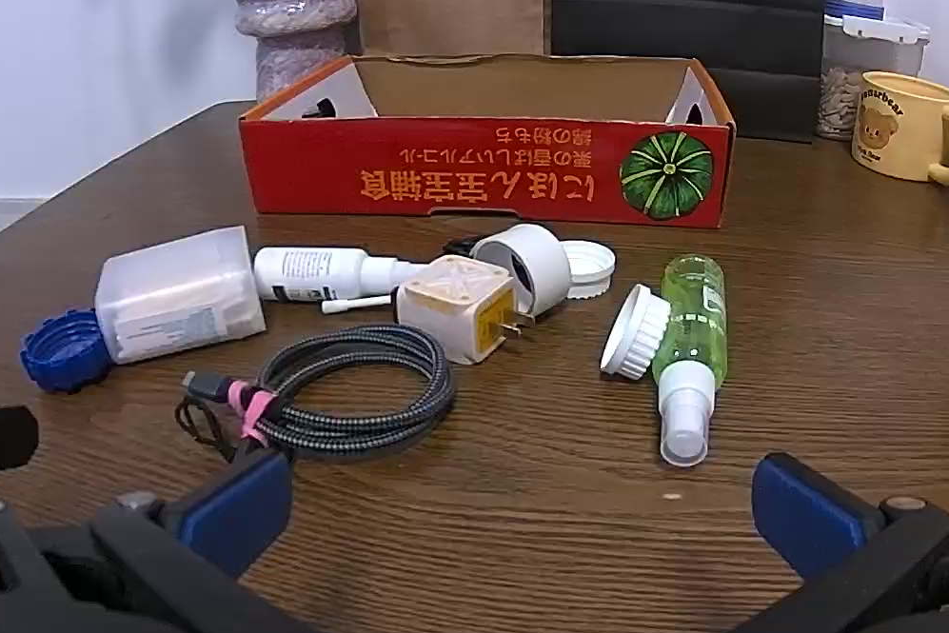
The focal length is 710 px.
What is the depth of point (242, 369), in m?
0.32
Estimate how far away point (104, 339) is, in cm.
30.6
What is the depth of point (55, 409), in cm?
28.7
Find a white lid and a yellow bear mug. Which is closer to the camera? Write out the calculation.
White lid: pixel (642, 323), depth ≈ 29.0 cm
Yellow bear mug: pixel (911, 125), depth ≈ 52.2 cm
Depths: 29.0 < 52.2
Answer: white lid
